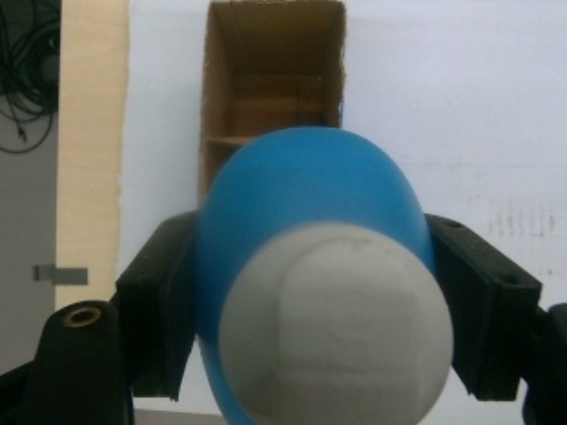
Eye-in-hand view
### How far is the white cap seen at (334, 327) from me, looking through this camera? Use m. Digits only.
0.058

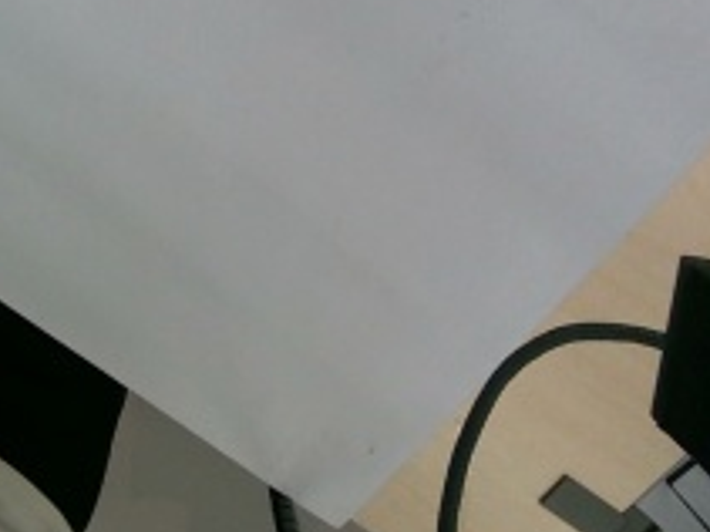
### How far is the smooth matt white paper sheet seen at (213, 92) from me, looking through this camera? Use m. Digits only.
0.310

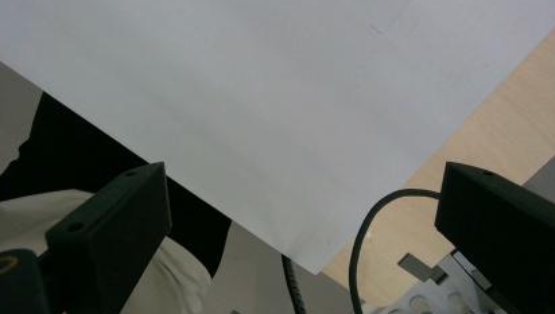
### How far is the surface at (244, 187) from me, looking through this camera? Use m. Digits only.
0.346

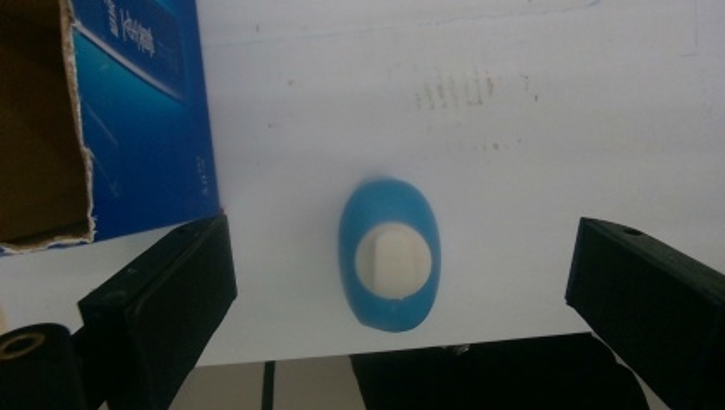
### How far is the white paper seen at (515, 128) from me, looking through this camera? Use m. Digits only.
0.337

